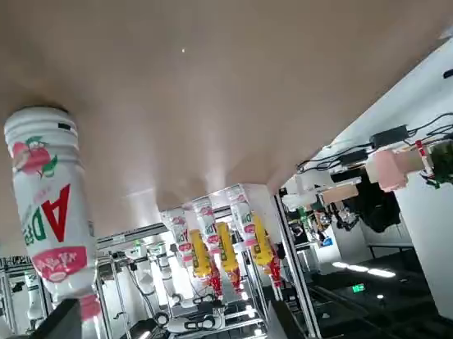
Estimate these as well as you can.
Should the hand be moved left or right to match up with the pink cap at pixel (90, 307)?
That's left.
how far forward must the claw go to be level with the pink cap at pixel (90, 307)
Something like 12.2 cm.
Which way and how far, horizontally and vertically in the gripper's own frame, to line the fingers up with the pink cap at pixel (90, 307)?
Move 8.7 cm to the left and 6.2 cm down.
